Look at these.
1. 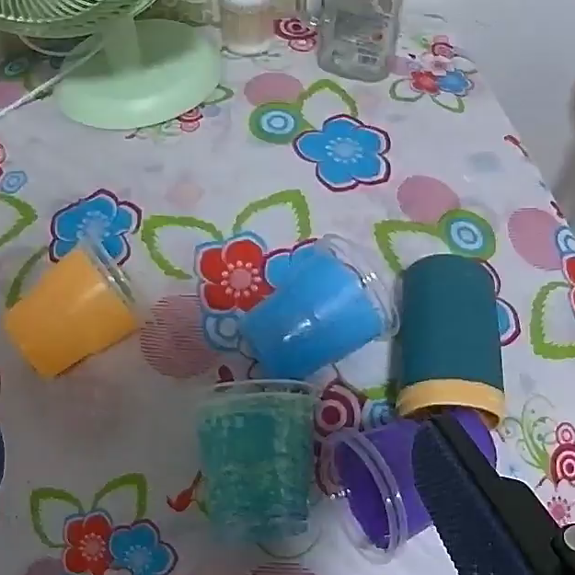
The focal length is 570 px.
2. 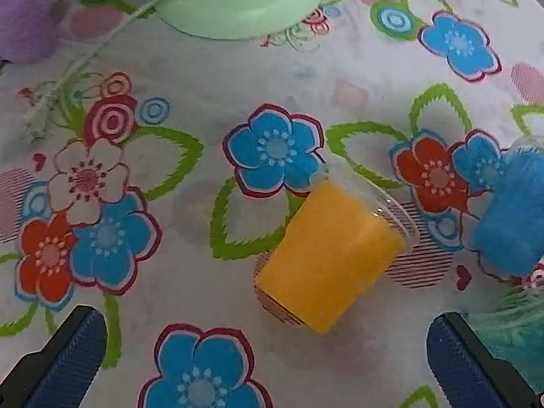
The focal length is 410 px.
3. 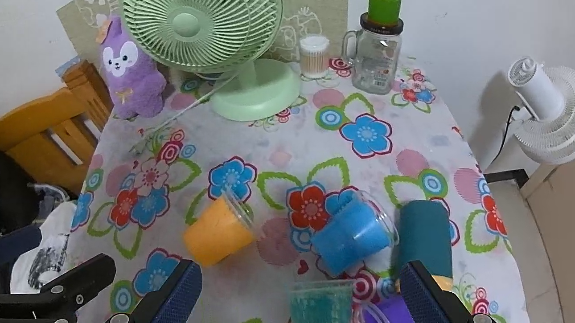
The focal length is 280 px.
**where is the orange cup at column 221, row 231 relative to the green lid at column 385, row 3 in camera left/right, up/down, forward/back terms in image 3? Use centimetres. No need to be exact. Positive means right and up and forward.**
(-21, -32, -4)

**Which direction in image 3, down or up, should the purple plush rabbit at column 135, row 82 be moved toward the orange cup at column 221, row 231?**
down

